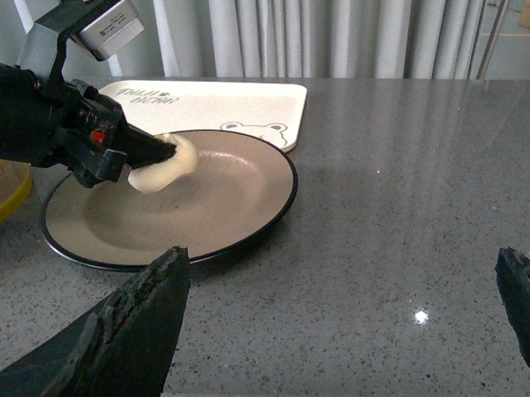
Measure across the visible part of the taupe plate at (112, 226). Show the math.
True span ~ 21.2 cm
Opposite edges: (56, 251), (288, 159)
Span in the image = sqrt((288 - 56)**2 + (251 - 159)**2) = 250 px
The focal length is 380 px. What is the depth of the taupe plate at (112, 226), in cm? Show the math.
Depth = focal length * true span / span in the image = 380 * 21.2 / 250 = 32.2 cm
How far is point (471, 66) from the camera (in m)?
0.781
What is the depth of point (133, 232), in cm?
33.3
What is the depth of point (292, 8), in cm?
71.4
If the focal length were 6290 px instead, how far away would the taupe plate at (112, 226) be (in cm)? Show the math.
Depth = focal length * true span / span in the image = 6290 * 21.2 / 250 = 533.4 cm
